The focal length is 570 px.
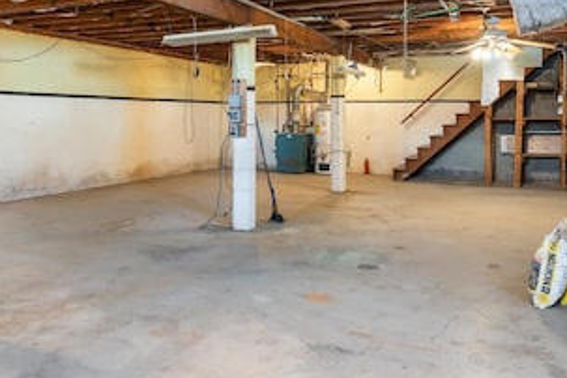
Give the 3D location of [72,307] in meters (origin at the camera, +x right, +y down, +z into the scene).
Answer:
(-1.32, 0.72, 3.65)

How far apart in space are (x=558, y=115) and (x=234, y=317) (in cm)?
808

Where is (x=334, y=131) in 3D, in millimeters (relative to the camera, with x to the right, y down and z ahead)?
(776, -908, 8792)

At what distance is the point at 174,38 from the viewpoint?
5.46 metres

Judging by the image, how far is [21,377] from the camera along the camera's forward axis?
108 inches

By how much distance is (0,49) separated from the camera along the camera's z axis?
7.51 meters

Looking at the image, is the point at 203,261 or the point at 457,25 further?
the point at 457,25

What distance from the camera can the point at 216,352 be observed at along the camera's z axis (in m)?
3.01

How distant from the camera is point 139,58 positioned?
994 centimetres

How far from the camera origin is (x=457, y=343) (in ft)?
10.5

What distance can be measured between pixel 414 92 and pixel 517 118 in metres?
1.98

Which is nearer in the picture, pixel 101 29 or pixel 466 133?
pixel 101 29

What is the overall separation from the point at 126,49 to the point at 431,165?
5.87 metres

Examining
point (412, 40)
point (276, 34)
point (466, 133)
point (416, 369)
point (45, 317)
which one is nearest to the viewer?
point (416, 369)

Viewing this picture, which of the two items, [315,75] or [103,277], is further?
[315,75]

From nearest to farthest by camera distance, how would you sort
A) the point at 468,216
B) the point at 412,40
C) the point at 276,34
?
the point at 276,34, the point at 468,216, the point at 412,40

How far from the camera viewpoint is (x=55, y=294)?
390 cm

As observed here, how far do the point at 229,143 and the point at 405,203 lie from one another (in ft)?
16.6

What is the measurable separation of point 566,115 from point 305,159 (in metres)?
4.70

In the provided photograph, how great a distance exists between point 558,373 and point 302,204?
193 inches

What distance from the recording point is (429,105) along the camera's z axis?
35.1ft

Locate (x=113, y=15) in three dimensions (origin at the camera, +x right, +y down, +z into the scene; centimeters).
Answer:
(-205, -209, 658)

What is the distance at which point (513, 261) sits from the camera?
4877mm
